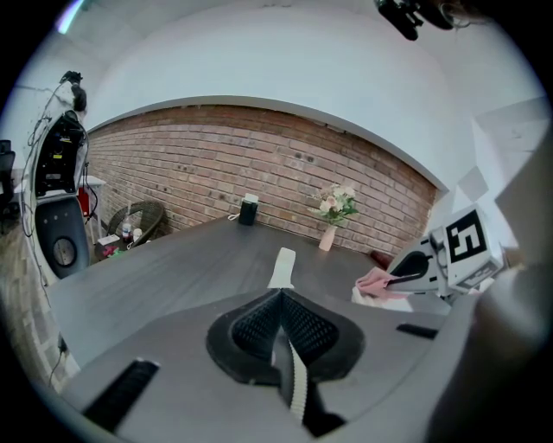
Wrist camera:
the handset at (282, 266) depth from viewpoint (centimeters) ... 32.7
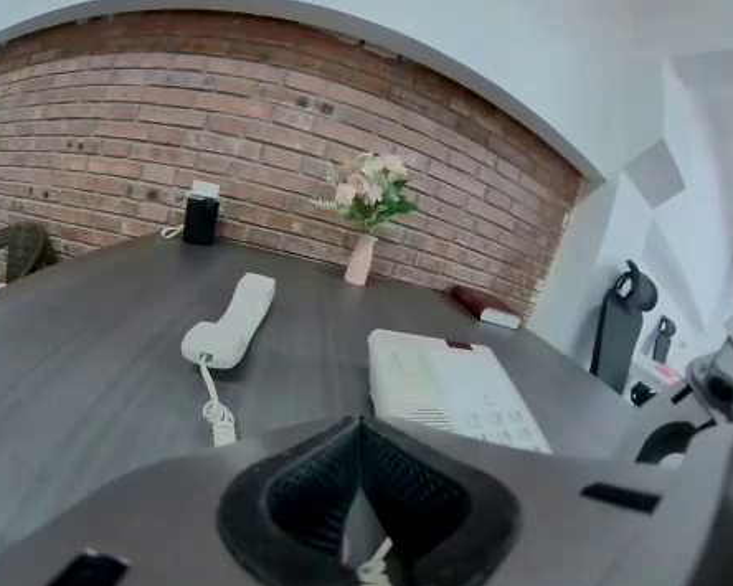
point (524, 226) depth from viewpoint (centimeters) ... 87.7
